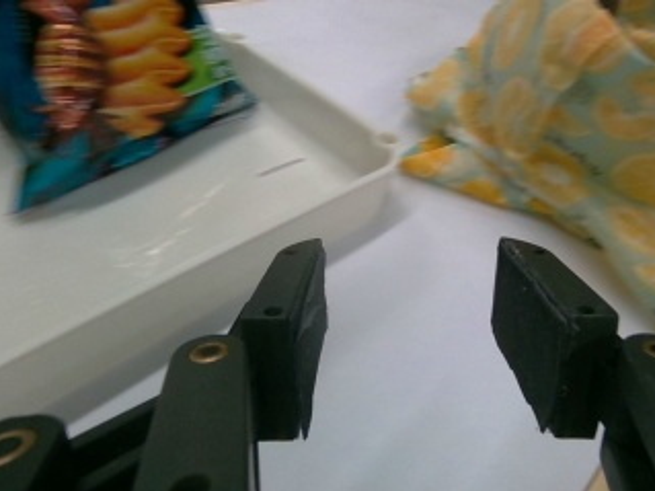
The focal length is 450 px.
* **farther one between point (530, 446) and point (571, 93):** Point (571, 93).
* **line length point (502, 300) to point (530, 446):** 0.12 m.
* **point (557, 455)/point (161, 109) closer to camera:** Point (557, 455).
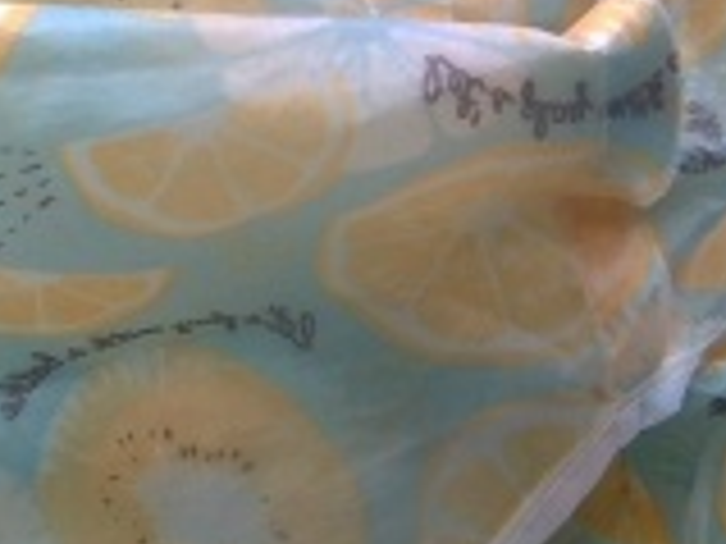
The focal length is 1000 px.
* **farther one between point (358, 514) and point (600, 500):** Point (600, 500).
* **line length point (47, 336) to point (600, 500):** 0.10 m.
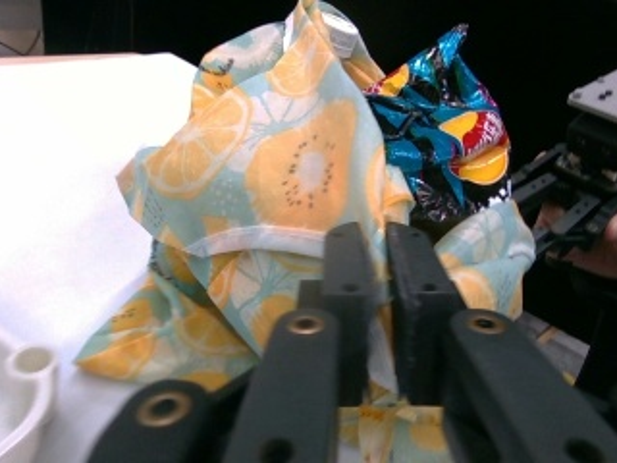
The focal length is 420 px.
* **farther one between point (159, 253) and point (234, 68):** Point (159, 253).
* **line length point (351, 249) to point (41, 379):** 0.14 m.
